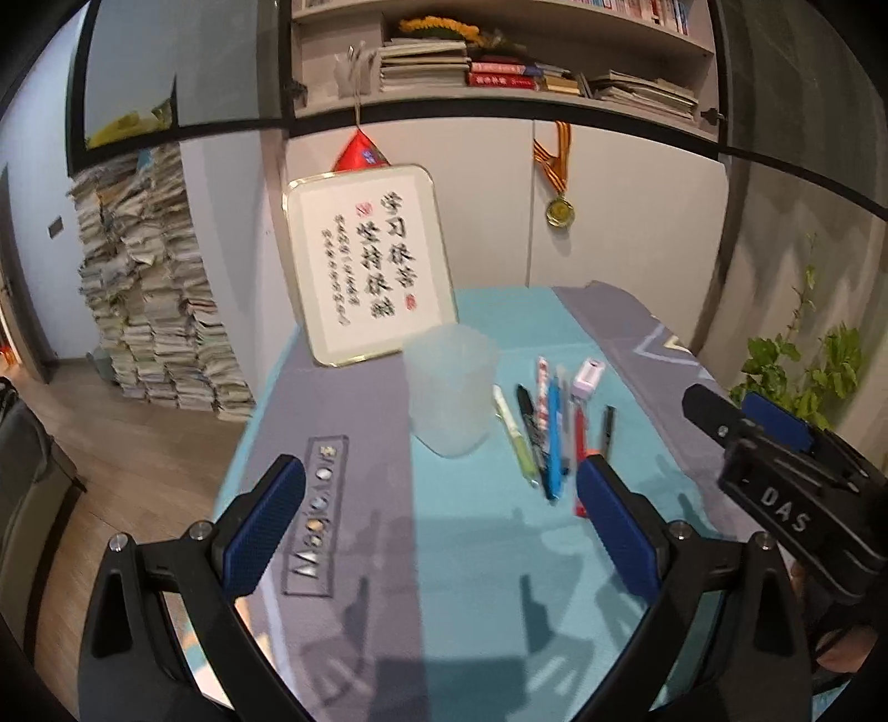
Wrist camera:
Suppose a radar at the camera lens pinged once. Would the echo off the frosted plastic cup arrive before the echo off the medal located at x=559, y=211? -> Yes.
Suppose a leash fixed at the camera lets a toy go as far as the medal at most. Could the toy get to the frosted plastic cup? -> Yes.
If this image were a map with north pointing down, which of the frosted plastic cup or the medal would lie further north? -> The frosted plastic cup.
